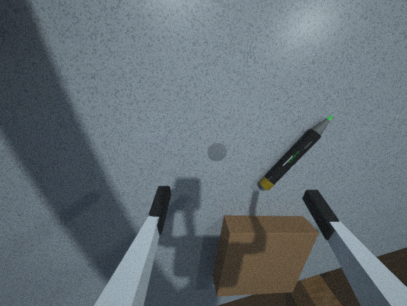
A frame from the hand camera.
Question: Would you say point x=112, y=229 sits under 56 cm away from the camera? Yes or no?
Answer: Yes.

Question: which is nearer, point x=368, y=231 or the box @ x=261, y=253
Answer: The box @ x=261, y=253.

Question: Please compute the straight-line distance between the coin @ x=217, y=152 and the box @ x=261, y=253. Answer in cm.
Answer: 17.4 cm.

